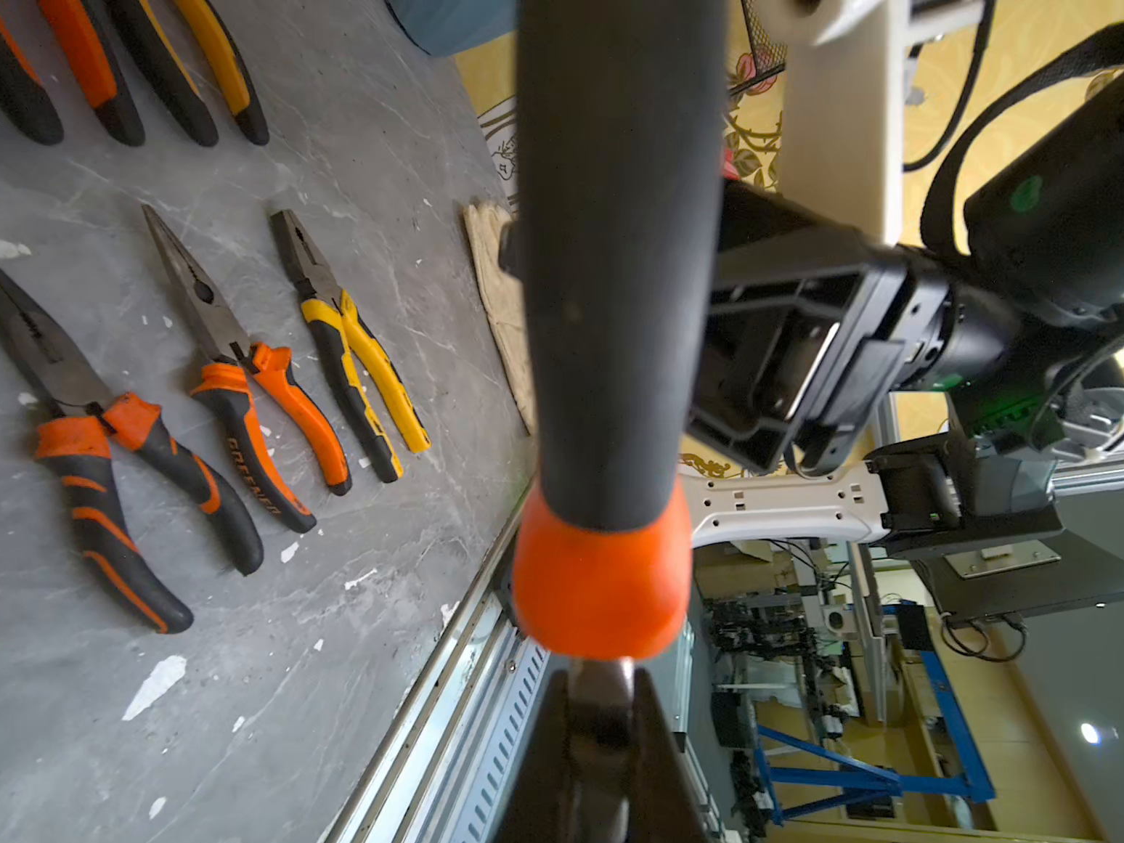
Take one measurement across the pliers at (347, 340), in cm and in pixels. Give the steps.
True span ≈ 3.7 cm
Opposite edges: (319, 355), (368, 329)
Apparent span = sqrt((368 - 319)^2 + (355 - 329)^2) = 55 px
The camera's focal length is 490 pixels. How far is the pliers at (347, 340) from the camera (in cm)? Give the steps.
Distance = focal length * true span / apparent span = 490 * 3.7 / 55 = 33.0 cm
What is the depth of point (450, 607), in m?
0.390
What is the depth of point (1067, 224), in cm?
15.7
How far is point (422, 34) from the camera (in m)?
0.487
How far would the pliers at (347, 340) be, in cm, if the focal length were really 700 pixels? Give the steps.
Distance = focal length * true span / apparent span = 700 * 3.7 / 55 = 47.1 cm
